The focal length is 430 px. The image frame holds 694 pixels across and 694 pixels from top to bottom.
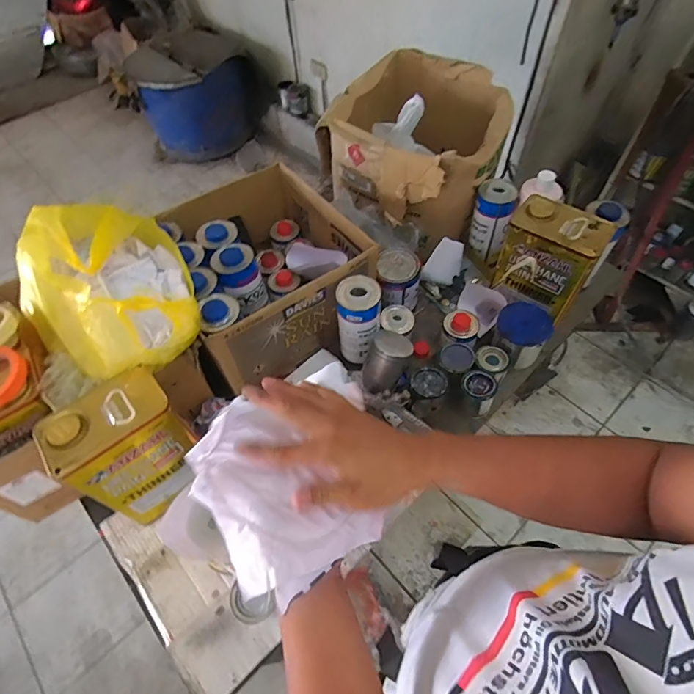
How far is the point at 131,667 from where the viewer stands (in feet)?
3.90

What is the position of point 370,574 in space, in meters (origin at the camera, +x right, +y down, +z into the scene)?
(0.070, 0.683, 1.289)

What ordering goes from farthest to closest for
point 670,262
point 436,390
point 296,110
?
point 296,110
point 670,262
point 436,390

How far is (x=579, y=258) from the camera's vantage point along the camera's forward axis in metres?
0.76

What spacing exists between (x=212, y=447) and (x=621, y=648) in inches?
13.61

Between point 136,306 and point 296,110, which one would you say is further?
point 296,110

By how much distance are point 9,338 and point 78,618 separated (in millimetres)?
993

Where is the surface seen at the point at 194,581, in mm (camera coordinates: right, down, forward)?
(-244, 376, 687)

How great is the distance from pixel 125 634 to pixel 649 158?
228.2 cm

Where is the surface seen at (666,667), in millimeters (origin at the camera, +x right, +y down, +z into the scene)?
(158, 159, 212)

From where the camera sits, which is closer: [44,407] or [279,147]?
[44,407]

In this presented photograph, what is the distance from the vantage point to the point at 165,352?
64.7cm

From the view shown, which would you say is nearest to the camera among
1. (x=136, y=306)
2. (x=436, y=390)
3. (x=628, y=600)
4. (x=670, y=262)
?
(x=628, y=600)

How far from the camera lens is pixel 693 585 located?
0.23 meters

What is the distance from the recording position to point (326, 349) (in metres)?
0.95

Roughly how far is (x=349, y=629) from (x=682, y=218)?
211.5 centimetres

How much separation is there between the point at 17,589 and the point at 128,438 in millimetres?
1192

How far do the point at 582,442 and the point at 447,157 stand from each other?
0.64m

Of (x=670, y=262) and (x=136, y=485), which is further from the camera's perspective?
(x=670, y=262)

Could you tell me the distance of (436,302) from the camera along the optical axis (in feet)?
3.33

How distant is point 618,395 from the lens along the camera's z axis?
157.6 cm

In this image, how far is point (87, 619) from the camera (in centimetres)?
121.7

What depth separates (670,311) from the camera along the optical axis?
5.970 feet
